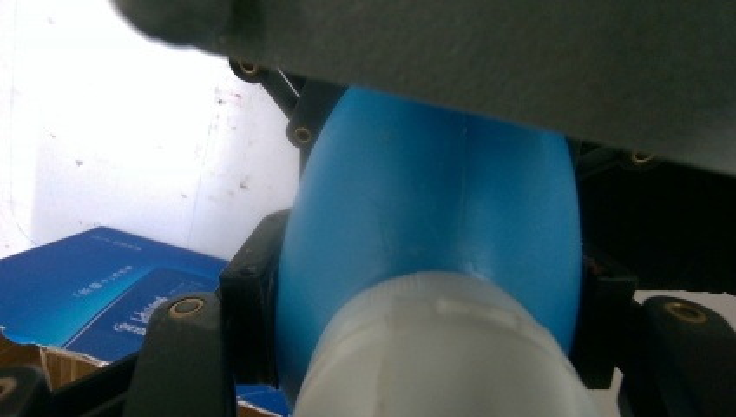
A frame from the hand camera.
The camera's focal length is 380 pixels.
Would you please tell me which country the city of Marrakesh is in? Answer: Morocco
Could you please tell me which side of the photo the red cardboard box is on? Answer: It's on the left, but it's blue.
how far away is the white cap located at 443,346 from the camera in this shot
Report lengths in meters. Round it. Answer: 0.05 m
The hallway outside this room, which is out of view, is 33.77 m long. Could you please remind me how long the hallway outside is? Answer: 33.77 m
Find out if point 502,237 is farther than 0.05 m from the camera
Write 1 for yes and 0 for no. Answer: 1
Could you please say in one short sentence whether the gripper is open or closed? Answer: The gripper is closed around an object.
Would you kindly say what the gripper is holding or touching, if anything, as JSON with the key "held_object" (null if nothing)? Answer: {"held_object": "blue bottle with a white cap"}
